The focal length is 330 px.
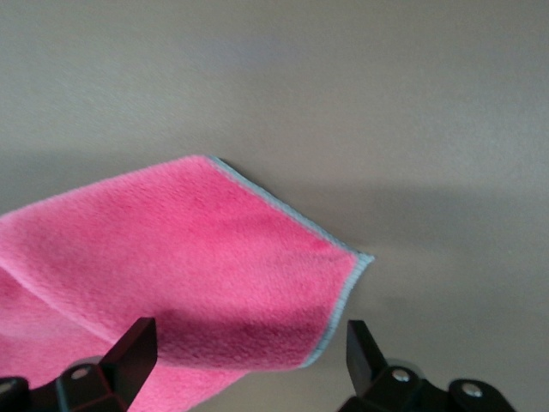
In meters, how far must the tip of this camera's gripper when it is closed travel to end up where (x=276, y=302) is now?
0.017

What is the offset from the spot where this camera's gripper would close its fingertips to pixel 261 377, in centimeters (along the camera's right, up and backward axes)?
(0.2, -4.0, -3.0)

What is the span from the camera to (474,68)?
0.170 meters

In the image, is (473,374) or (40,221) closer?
(40,221)

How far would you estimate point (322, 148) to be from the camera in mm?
175

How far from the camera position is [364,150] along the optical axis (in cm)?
17.6

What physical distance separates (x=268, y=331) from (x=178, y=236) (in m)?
0.067

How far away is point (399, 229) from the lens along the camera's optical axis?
182 mm

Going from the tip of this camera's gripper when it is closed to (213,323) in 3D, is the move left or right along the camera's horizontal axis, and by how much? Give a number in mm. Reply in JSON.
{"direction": "left", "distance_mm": 21}

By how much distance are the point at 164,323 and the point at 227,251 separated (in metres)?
0.046

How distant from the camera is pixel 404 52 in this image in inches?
6.64

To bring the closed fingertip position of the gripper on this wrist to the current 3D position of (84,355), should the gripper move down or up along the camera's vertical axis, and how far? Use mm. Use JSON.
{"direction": "down", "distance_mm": 26}

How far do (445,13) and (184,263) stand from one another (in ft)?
0.603

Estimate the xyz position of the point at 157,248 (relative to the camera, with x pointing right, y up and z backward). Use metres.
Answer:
(-0.062, -0.021, -0.171)

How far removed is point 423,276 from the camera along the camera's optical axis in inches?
7.31

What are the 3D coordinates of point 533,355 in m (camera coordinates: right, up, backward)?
(0.150, -0.086, -0.192)

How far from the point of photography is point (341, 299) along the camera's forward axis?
172 millimetres

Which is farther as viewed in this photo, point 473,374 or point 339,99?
point 473,374

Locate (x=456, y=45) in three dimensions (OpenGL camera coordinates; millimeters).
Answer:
(92, 83, -168)

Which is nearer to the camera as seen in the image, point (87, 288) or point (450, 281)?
point (87, 288)

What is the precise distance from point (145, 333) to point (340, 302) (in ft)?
0.311

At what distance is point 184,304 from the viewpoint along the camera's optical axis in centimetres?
16.6

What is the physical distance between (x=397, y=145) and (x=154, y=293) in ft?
0.481

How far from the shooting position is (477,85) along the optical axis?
0.171 meters

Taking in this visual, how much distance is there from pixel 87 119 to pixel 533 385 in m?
0.294
